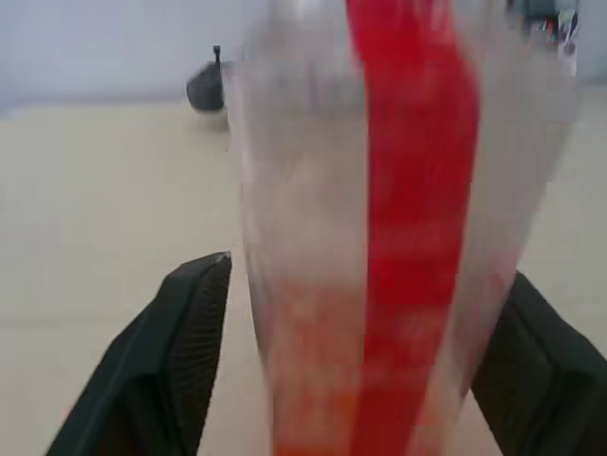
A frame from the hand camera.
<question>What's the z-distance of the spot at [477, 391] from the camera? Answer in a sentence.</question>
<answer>It's 78 millimeters away.</answer>
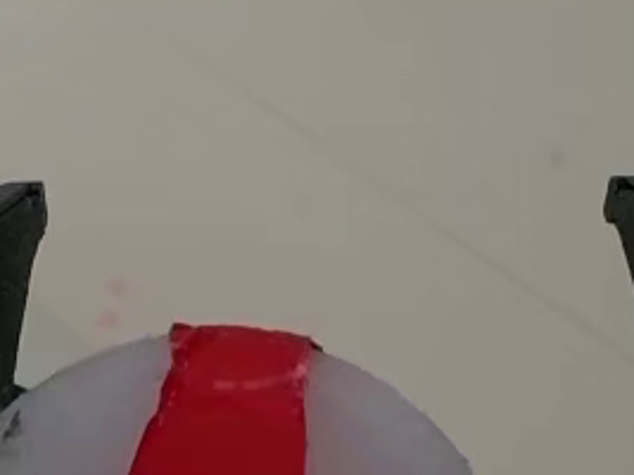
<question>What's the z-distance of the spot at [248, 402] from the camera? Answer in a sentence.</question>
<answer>It's 74 millimeters away.</answer>
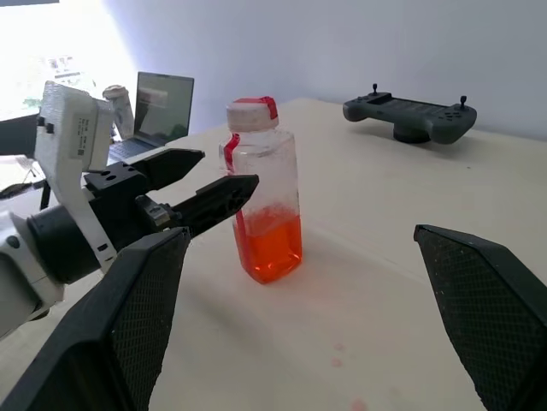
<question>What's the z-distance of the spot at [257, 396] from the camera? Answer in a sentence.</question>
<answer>It's 221 millimeters away.</answer>
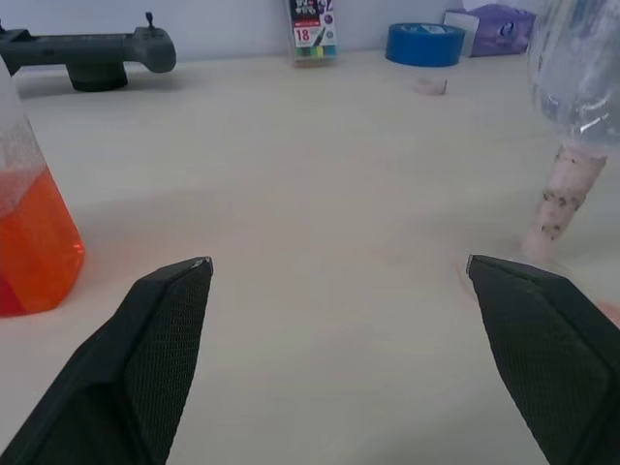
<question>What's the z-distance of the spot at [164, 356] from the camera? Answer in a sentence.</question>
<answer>It's 70 millimeters away.</answer>
